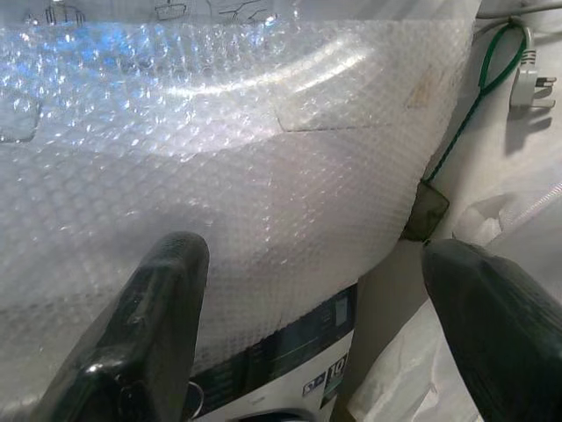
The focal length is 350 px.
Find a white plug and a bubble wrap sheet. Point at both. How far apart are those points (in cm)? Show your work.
White plug: at (528, 79), depth ≈ 36.2 cm
Bubble wrap sheet: at (279, 141), depth ≈ 24.8 cm
Difference in the image plane ≈ 27.4 cm
Depth difference = 36.2 - 24.8 = 11.4 cm
Total distance = sqrt(difference in the image plane^2 + depth difference^2) = sqrt(27.4^2 + 11.4^2) = 29.7 cm
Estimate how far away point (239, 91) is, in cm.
23.0
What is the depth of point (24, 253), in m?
0.195
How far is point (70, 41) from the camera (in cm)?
18.3
